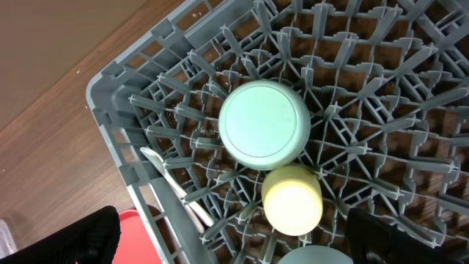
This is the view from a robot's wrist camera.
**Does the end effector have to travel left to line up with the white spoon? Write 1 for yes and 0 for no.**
1

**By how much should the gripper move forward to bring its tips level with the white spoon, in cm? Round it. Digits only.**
23

